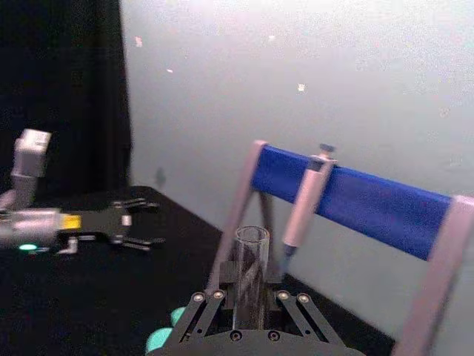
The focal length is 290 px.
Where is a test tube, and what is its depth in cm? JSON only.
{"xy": [252, 293], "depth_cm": 14.2}
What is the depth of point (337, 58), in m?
0.46
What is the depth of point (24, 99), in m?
0.82
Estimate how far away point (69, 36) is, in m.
0.85
